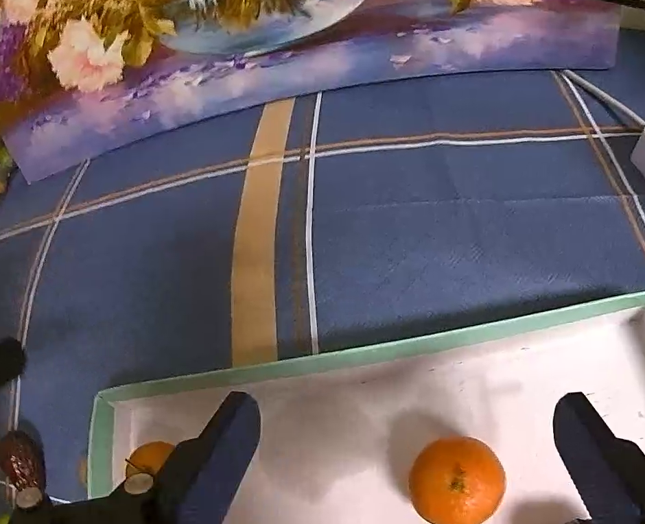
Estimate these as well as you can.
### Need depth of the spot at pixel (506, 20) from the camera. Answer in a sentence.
The spot at pixel (506, 20) appears at a camera distance of 25.6 cm.

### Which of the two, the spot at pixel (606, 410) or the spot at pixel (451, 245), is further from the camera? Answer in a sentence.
From the camera's viewpoint, the farther of the spot at pixel (606, 410) and the spot at pixel (451, 245) is the spot at pixel (451, 245).

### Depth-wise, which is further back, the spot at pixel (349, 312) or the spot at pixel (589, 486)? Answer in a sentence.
In terms of distance to the camera, between the spot at pixel (349, 312) and the spot at pixel (589, 486) the larger belongs to the spot at pixel (349, 312).

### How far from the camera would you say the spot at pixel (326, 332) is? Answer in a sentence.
Seen from the camera, the spot at pixel (326, 332) lies at a depth of 20.7 cm.

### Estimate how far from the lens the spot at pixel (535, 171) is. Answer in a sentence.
In this image, the depth of the spot at pixel (535, 171) is roughly 23.1 cm.

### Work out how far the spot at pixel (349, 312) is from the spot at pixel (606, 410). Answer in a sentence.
The vector from the spot at pixel (349, 312) to the spot at pixel (606, 410) has a length of 13.5 cm.

